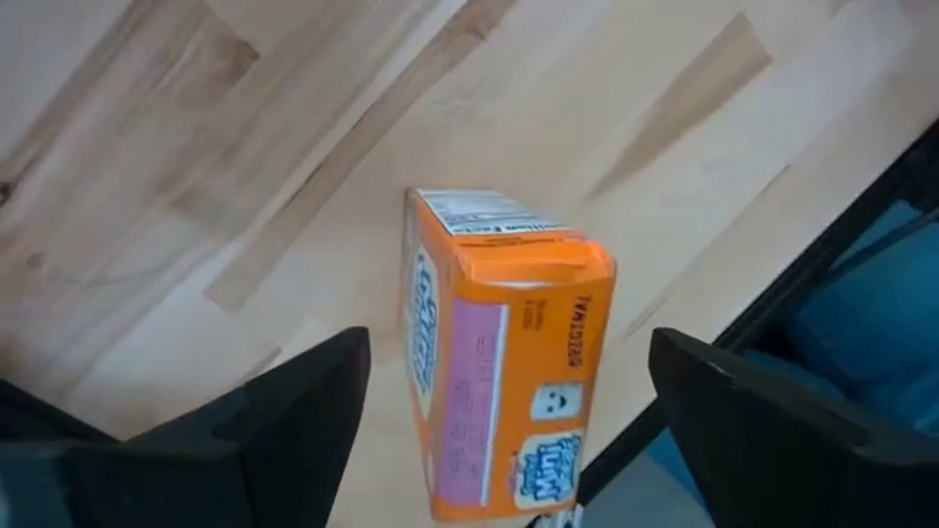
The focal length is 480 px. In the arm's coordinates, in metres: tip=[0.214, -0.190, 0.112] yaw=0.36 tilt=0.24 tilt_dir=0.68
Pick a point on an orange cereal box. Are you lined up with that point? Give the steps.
Orange cereal box: pixel (506, 294)
Where the gripper would land: (512, 344)
Error right in the picture ≈ -0.001 m
Error up in the picture ≈ 0.013 m
Picture right, in the arm's axes = (cos(yaw), sin(yaw)) = (cos(0.36), sin(0.36)) = (0.936, 0.352)
Picture up, in the arm's axes = (-sin(yaw), cos(yaw)) = (-0.352, 0.936)
Move = error right × picture right + error up × picture up = -0.001 × (0.936, 0.352) + 0.013 × (-0.352, 0.936) = (-0.006, 0.012) m
New position = tip + move = (0.214, -0.190) + (-0.006, 0.012) = (0.208, -0.178) m
Length of the move = √((-0.006)² + 0.012²) = 0.013 m
Lined up (within 0.02 m)? 0.013 < 0.02, so yes
